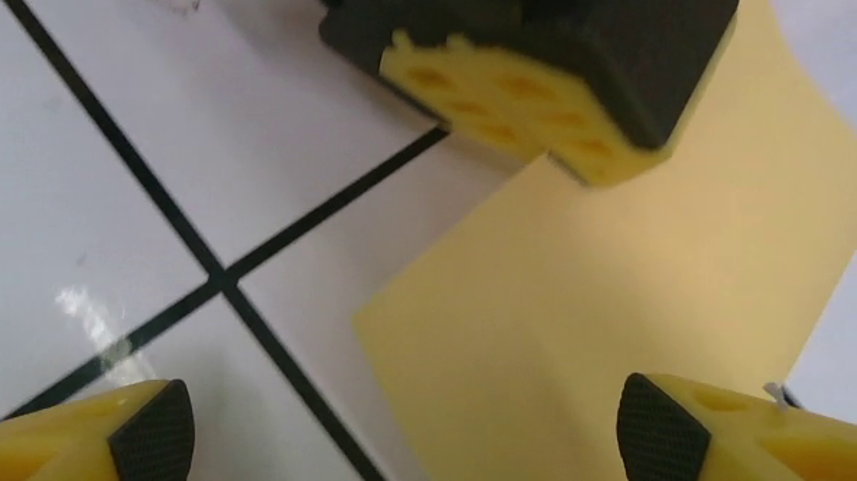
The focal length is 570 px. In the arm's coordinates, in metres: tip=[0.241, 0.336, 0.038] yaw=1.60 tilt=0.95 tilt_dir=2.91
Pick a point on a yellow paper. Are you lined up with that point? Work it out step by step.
Yellow paper: at (698, 270)
Spot straight below the gripper: (362, 421)
Error right in the picture: about 0.095 m
Error up in the picture: about 0.039 m
Picture right, in the arm's axes = (cos(yaw), sin(yaw)) = (cos(1.60), sin(1.60)) = (-0.029, 1.000)
Picture up, in the arm's axes = (-sin(yaw), cos(yaw)) = (-1.000, -0.029)
Move = error right * picture right + error up * picture up = 0.095 * (-0.029, 1.000) + 0.039 * (-1.000, -0.029) = (-0.042, 0.094) m
New position = tip + move = (0.241, 0.336) + (-0.042, 0.094) = (0.199, 0.430) m
Distance to move = sqrt((-0.042)^2 + 0.094^2) = 0.103 m
Lined up (within 0.02 m)? 0.103 >= 0.02, so no
